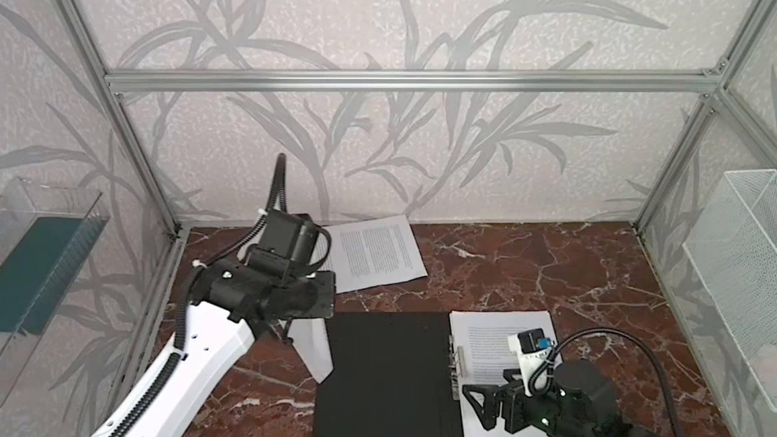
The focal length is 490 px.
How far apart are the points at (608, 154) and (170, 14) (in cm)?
94.9
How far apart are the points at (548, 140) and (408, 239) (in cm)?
39.1
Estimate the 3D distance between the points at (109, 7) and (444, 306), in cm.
85.2
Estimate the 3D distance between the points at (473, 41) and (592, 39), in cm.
22.3
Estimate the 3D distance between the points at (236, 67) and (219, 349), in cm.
68.1
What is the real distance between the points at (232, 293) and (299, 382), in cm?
49.9
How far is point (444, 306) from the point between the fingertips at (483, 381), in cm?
29.9
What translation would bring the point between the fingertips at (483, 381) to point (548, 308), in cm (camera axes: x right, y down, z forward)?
19.5, -9.9, 26.5
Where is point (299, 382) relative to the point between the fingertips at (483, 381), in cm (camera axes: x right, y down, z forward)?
-32.9, 3.7, 14.9
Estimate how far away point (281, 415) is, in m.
0.926
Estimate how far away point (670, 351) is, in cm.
101.8
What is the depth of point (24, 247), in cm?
76.2
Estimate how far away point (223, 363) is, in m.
0.492
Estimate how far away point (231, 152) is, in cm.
111.4
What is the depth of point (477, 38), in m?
0.926
